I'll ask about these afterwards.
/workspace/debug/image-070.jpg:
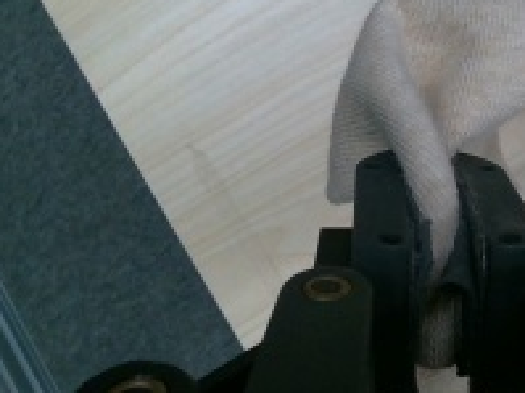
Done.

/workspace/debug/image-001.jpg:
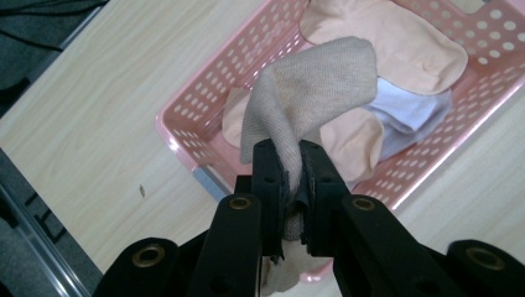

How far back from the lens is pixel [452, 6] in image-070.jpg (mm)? 104
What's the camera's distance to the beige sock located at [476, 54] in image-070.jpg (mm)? 105
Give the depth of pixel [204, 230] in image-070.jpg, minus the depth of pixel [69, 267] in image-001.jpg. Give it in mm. -731
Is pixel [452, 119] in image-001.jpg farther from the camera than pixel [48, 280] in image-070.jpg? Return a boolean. false
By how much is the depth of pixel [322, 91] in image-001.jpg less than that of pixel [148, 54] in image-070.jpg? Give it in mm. 196
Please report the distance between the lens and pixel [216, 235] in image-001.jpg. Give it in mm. 60
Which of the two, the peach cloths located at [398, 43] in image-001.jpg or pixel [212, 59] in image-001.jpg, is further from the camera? peach cloths located at [398, 43] in image-001.jpg
